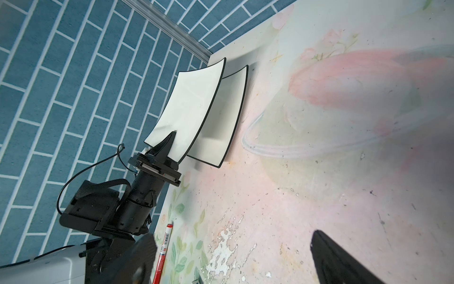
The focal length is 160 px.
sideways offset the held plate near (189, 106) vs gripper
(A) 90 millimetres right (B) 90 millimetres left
(B) 90 millimetres left
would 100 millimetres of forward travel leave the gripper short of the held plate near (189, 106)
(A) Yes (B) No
(A) Yes
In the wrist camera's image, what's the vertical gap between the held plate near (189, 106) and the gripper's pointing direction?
4 millimetres up
